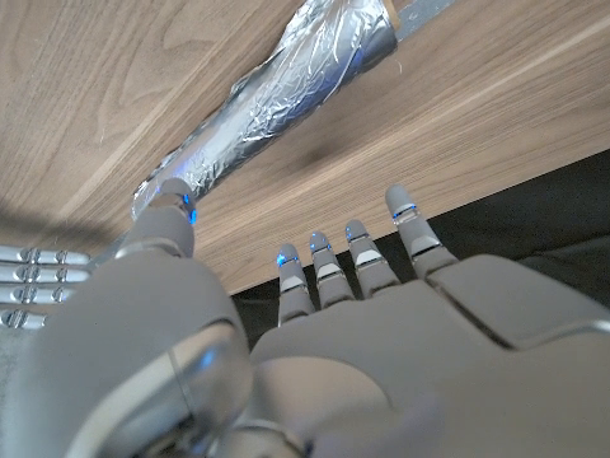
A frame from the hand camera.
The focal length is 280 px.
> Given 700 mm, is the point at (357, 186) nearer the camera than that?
yes
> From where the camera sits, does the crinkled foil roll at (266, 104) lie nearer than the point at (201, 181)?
yes
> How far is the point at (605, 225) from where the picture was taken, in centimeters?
Approximately 34 cm.
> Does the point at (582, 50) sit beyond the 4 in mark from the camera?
yes
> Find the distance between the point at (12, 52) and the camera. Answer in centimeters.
The point at (12, 52) sits about 21 cm away.
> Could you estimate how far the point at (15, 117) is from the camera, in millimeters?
Roughly 252 mm from the viewpoint.
